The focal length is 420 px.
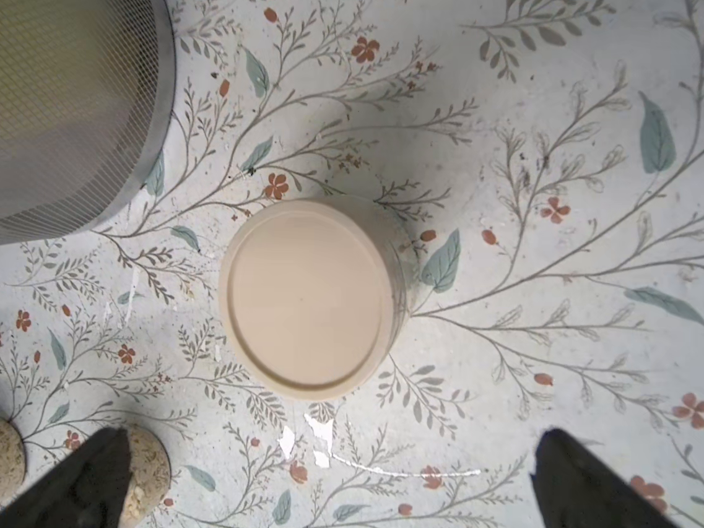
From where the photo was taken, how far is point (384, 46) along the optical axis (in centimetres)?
22.1

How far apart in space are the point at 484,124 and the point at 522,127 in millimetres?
19

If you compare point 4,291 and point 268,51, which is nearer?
point 268,51

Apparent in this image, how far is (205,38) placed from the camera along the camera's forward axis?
0.25m

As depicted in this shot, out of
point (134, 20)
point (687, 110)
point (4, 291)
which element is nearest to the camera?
point (687, 110)

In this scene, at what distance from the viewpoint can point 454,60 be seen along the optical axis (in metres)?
0.21

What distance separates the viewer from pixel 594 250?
20.8cm

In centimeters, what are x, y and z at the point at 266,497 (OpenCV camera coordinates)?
(-5.6, 13.7, 28.1)

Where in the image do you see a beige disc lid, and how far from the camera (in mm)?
(310, 298), 174 mm

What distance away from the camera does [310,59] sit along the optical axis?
0.765ft

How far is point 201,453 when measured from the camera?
0.29 m

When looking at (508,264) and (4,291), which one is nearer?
(508,264)

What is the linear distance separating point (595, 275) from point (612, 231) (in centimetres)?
2.1

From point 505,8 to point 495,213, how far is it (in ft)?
0.32

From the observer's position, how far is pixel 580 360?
0.712ft

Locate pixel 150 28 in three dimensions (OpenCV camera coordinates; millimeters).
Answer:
(-124, -135, 238)

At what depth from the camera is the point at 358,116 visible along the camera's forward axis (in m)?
0.23

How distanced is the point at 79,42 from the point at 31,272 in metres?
0.20
